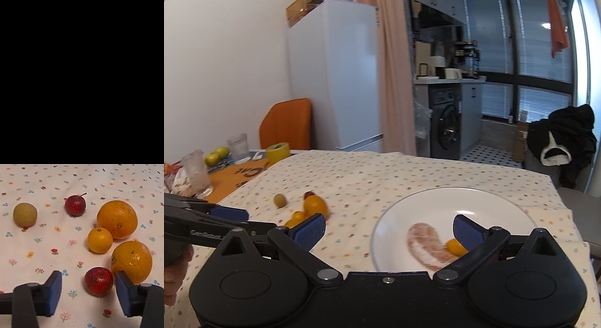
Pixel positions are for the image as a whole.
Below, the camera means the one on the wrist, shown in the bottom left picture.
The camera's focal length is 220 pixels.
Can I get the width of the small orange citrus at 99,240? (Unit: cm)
about 2.6 centimetres

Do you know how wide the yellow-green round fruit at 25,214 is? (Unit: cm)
about 2.8 centimetres

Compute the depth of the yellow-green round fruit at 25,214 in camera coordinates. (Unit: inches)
about 8.7 inches

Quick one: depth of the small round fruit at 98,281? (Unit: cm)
about 17.0 centimetres

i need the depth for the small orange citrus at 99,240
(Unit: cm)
about 20.9 centimetres

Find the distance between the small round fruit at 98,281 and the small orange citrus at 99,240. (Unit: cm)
about 5.0 centimetres

